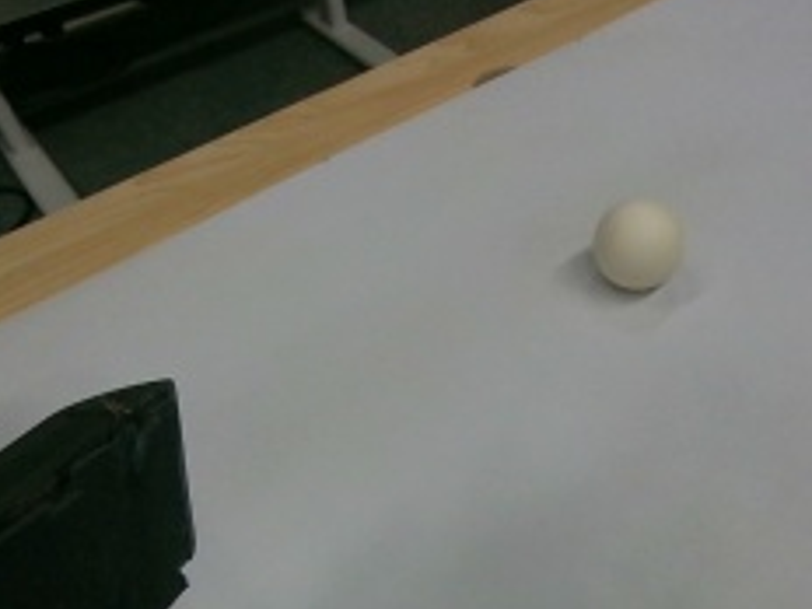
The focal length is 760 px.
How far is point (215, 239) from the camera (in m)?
0.385
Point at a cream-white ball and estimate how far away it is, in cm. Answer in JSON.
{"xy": [642, 236], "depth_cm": 32.6}
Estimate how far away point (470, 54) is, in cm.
53.9
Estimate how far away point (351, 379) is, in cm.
32.3
